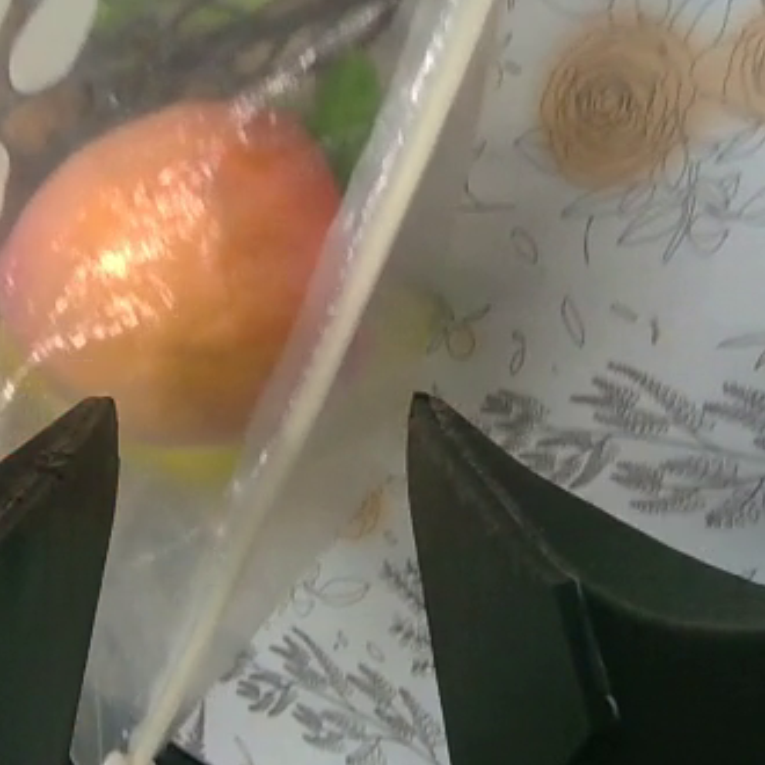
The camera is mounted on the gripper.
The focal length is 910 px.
- Could you check whether the gripper is right or left of the red-orange round fruit at (154,270) in this image?
[A] right [B] left
- [A]
- Would a rightward motion of the gripper carry it toward the bag at (209,112)?
[A] No [B] Yes
- [A]
- Moving the red-orange round fruit at (154,270) toward the bag at (209,112): up or down, as seen in the picture?
[A] down [B] up
- [B]
